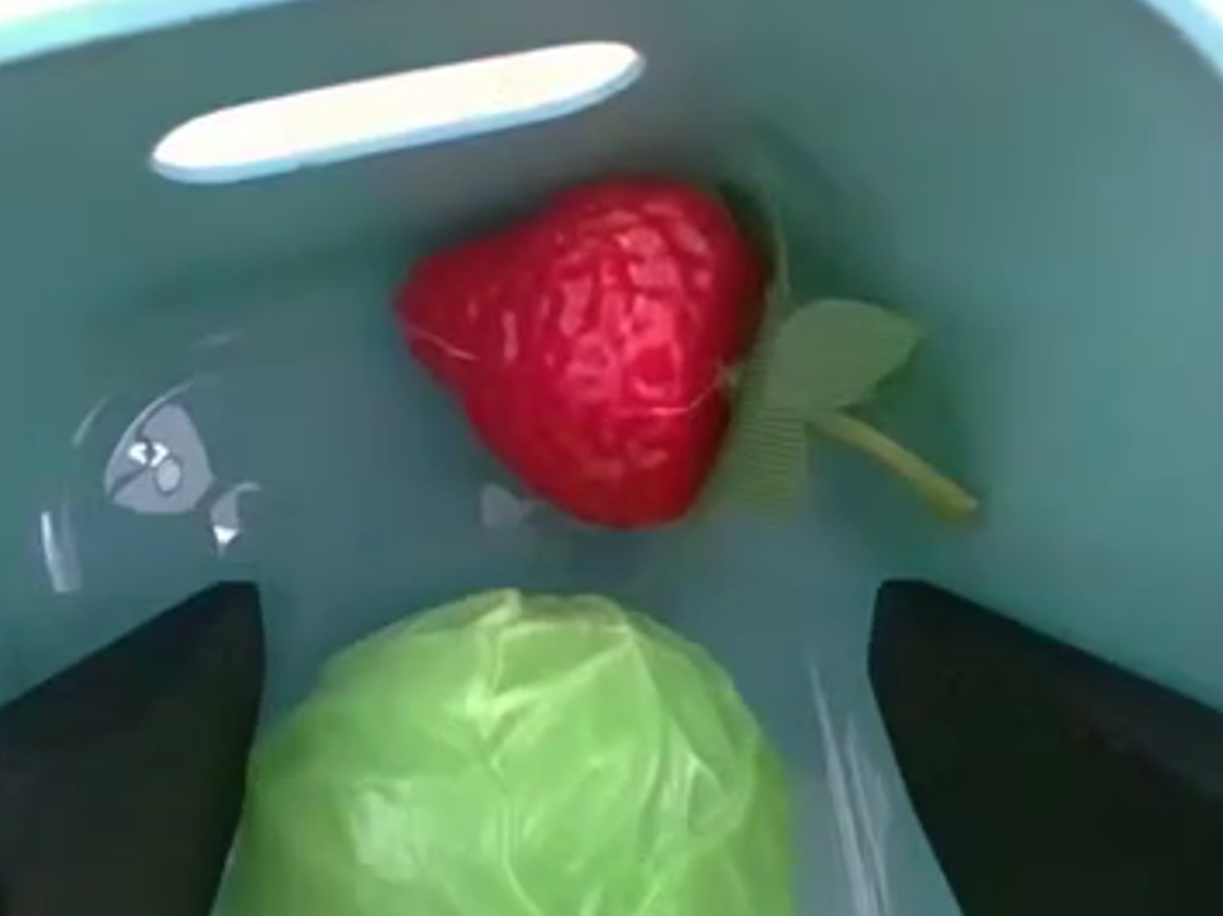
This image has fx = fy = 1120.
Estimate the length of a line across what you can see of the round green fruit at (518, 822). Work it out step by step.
Actual size ≈ 4.7 cm
Endpoints: (240, 822), (789, 822)
Size in the image = 789 - 240 = 549 px
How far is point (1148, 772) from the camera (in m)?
0.070
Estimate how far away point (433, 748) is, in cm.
8.6
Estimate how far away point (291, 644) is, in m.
0.117
